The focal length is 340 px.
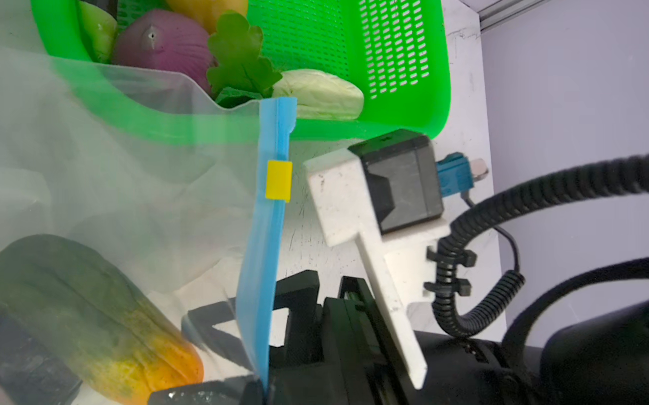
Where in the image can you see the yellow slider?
(279, 179)

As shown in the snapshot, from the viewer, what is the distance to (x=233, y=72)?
227mm

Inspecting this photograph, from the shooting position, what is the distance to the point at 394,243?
5.04 inches

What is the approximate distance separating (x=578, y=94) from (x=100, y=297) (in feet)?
2.520

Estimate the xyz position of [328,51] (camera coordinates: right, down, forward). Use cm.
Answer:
(0.1, -16.4, 40.1)

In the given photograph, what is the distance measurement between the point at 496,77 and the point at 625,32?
0.174m

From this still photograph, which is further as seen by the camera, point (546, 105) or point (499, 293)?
point (546, 105)

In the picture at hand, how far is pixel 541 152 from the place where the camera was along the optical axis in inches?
27.22

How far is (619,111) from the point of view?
633 millimetres

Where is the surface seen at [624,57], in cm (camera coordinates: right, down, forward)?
(46.3, -21.3, 62.9)

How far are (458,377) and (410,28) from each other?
0.346 m

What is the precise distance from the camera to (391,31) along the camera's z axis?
406 mm

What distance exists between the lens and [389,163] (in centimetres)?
12.3

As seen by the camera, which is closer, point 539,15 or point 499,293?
point 499,293

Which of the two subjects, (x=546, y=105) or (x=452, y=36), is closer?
(x=452, y=36)

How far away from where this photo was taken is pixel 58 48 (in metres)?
0.141

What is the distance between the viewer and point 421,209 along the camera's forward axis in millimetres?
129

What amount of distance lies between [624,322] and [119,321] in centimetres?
21.3
